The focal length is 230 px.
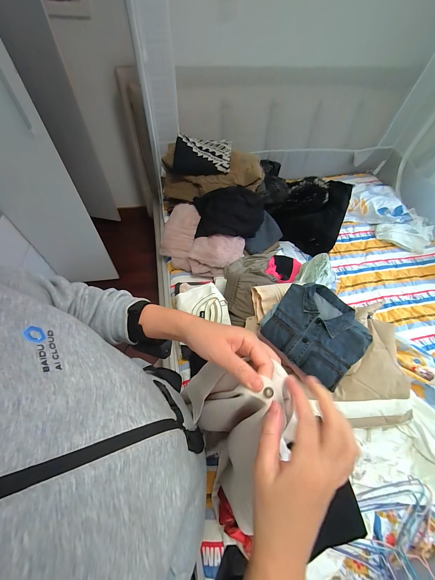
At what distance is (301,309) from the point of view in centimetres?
79.7

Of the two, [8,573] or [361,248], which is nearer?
[8,573]

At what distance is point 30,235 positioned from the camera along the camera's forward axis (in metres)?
1.142

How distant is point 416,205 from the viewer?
1.643 m

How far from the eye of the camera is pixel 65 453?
0.174 meters

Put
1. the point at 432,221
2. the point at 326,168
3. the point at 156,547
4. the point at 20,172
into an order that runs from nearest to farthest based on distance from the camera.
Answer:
the point at 156,547 → the point at 20,172 → the point at 432,221 → the point at 326,168

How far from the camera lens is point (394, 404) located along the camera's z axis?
2.603 ft

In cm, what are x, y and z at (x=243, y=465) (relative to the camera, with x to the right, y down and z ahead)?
(4.7, 31.2, 41.5)

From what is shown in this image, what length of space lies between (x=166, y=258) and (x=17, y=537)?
4.033 feet

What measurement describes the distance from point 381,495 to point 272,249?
1095 millimetres

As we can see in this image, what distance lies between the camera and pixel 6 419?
0.499 feet

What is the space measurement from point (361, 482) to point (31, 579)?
39.18 inches

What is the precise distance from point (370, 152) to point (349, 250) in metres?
0.847

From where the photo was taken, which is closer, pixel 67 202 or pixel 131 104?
pixel 67 202

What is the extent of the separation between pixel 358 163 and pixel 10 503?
226.2 centimetres

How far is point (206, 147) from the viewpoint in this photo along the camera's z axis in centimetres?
120.7

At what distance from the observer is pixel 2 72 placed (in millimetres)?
656

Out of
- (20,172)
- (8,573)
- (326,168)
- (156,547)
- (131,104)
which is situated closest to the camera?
(8,573)

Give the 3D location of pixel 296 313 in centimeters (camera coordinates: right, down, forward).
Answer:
(27.2, 7.8, 79.0)

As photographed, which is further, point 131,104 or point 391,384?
point 131,104

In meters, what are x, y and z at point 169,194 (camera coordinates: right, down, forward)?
(-0.284, -0.572, 1.308)

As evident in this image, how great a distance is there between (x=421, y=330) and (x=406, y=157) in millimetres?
1290

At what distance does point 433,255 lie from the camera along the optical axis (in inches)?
56.31
